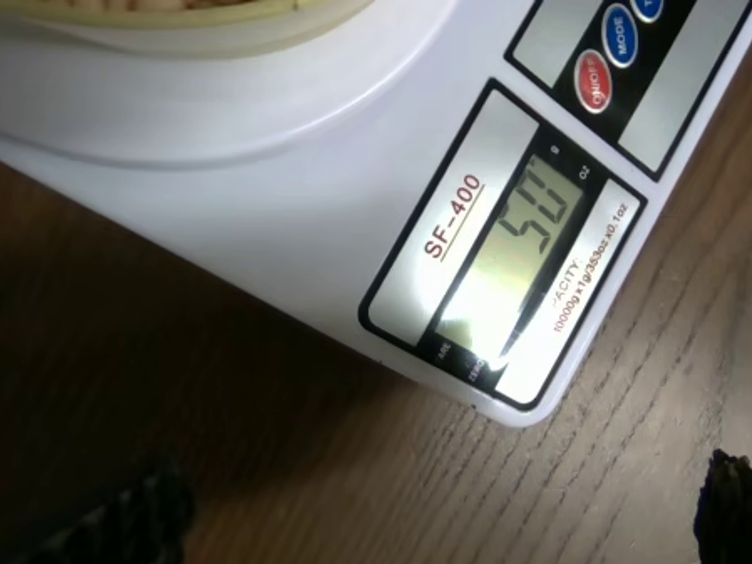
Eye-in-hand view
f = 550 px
Q1. Up-down offset from the TCP line to the scale display located at <484, 290>, per the wrist camera?
A1. Up: 1.4 centimetres

Q2. How far should I advance the hand so its fingertips are level with the scale display located at <484, 290>?
A2. Approx. 5.6 centimetres

Q3. How far is the scale display located at <484, 290> laterally from where the fingertips are?
A3. Right: 1.0 centimetres

